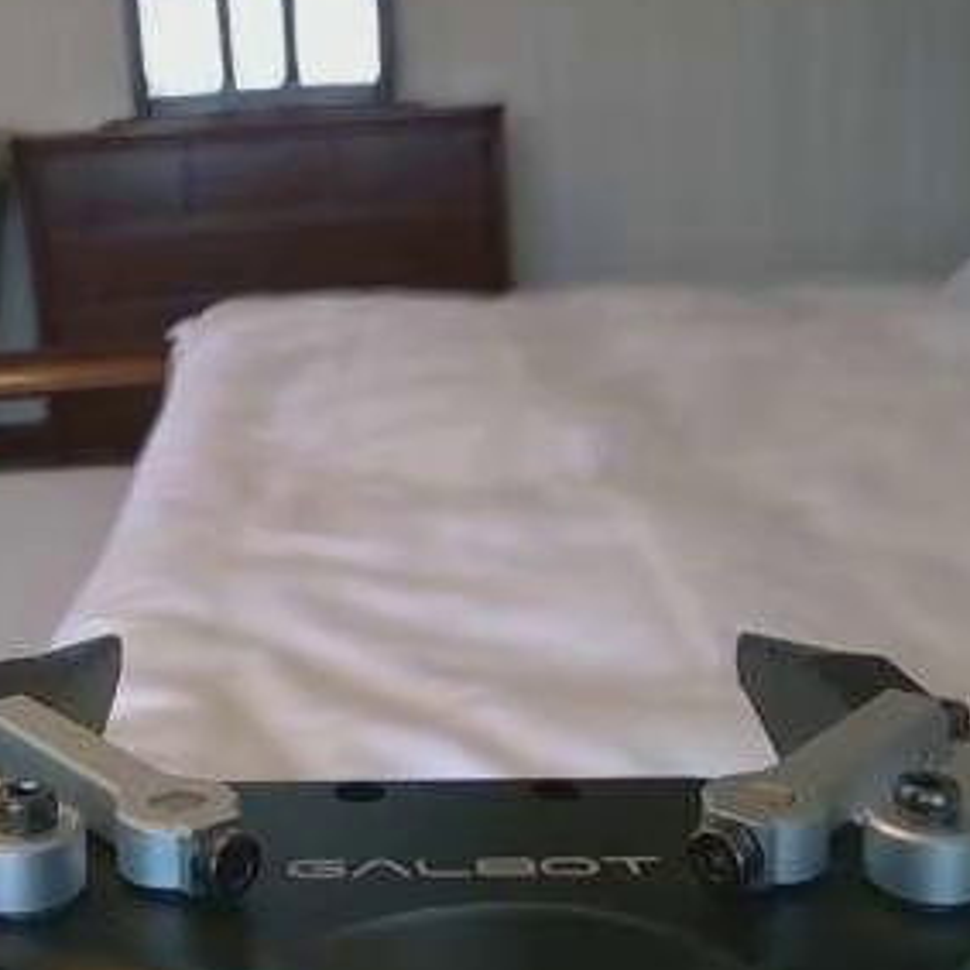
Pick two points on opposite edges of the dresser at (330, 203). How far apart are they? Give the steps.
True span ~ 112.0 cm
Endpoints: (29, 248), (500, 178)
Span in pixels = sqrt((500 - 29)**2 + (248 - 178)**2) = 476 px
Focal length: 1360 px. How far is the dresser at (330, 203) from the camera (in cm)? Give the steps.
Depth = focal length * true span / span in pixels = 1360 * 112.0 / 476 = 320.0 cm
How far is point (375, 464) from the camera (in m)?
0.93
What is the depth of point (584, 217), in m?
3.69
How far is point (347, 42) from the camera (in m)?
3.58
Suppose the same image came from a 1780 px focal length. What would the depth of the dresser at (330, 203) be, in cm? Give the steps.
Depth = focal length * true span / span in pixels = 1780 * 112.0 / 476 = 418.8 cm
